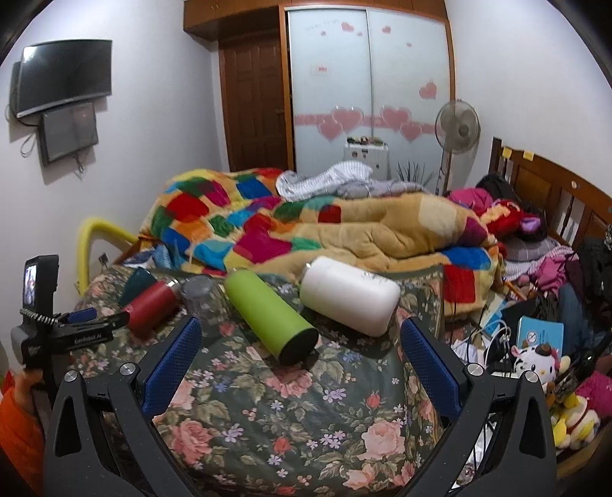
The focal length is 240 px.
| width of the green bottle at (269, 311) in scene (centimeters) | 6.1 |
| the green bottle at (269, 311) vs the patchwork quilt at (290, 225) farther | patchwork quilt |
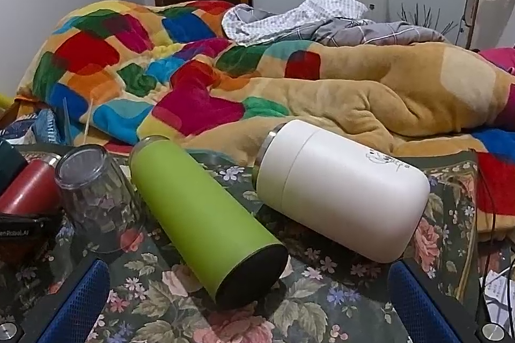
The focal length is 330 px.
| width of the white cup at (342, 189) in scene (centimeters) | 7.9 |
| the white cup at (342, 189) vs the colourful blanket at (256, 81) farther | colourful blanket |
